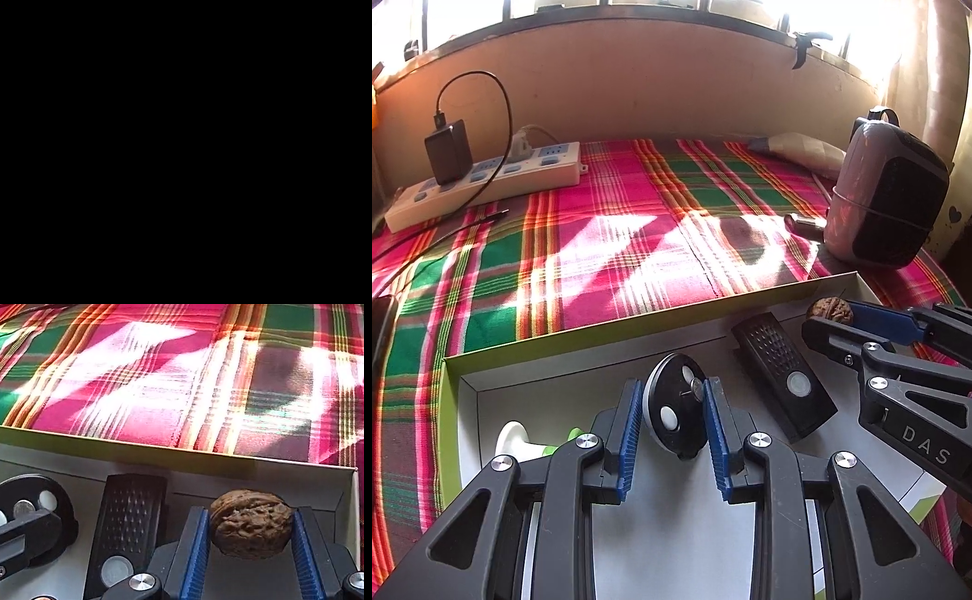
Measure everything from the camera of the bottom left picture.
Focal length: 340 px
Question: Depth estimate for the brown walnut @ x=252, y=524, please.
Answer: I'd say 0.108 meters.

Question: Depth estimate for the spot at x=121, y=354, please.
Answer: I'd say 0.231 meters.

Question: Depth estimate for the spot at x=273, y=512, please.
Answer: I'd say 0.111 meters.

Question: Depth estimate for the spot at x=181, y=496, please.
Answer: I'd say 0.154 meters.

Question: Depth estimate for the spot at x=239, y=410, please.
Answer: I'd say 0.182 meters.

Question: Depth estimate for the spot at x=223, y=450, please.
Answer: I'd say 0.169 meters.

